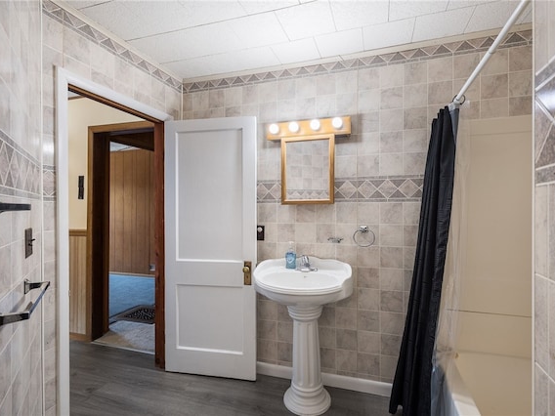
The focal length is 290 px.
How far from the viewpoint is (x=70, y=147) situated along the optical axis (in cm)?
287

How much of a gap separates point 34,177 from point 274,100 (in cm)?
154

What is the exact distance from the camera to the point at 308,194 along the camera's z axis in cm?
206

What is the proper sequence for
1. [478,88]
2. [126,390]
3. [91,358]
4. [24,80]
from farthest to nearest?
1. [91,358]
2. [126,390]
3. [478,88]
4. [24,80]

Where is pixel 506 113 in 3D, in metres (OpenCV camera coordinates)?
(1.40, -0.58, 1.70)

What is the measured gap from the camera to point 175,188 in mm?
2253

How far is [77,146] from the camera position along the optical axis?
2862 mm

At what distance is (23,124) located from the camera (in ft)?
3.89

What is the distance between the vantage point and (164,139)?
7.56ft

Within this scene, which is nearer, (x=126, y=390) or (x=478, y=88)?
(x=478, y=88)

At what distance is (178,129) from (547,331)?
231 centimetres

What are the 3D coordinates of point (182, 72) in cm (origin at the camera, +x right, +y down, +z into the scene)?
(-76, -108, 233)

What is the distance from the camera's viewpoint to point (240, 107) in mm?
2292

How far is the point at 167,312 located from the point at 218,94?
179cm

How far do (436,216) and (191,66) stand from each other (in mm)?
2025

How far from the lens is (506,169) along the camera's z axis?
1673 mm

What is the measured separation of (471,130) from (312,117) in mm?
1027

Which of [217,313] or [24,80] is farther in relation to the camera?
[217,313]

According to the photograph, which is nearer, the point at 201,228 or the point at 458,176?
the point at 458,176

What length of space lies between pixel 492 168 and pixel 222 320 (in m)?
2.11

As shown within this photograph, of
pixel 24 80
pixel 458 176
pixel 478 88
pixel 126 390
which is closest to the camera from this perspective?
pixel 24 80

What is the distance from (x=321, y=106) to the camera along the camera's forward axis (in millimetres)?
2086

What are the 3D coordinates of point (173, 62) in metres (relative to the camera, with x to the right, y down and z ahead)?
(-0.77, -1.09, 2.17)
